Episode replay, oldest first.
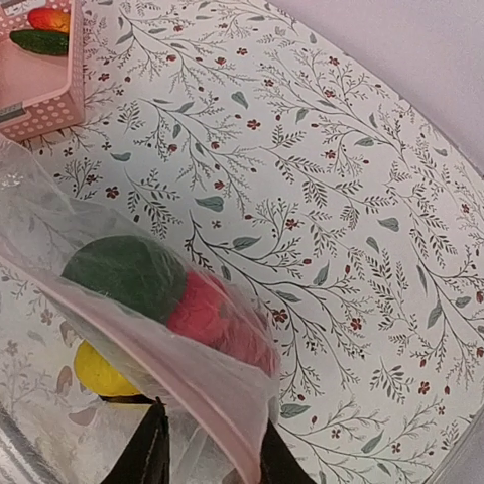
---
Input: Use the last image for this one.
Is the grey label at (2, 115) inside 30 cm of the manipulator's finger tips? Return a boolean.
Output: False
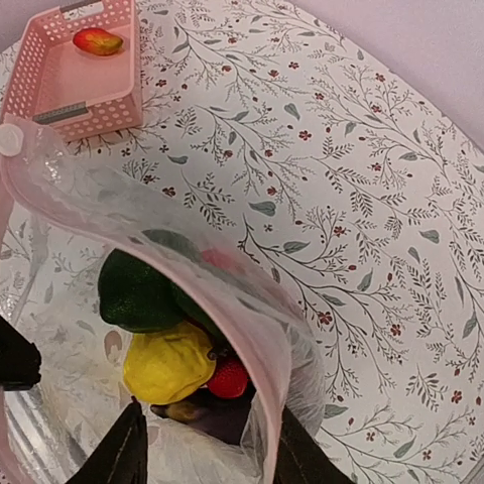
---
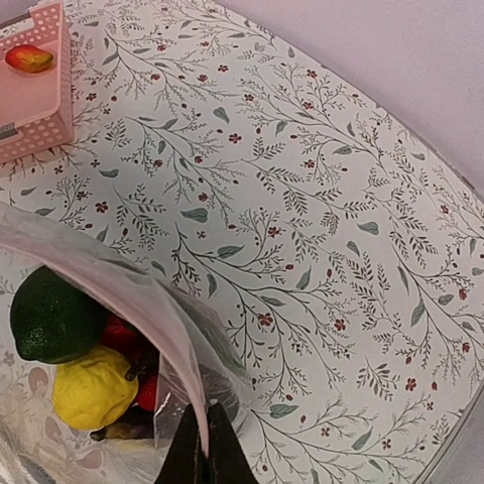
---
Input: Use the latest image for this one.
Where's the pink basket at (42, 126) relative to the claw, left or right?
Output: Left
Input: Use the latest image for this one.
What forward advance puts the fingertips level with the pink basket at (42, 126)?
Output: About 36 cm
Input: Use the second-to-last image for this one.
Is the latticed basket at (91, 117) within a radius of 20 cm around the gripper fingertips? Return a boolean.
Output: False
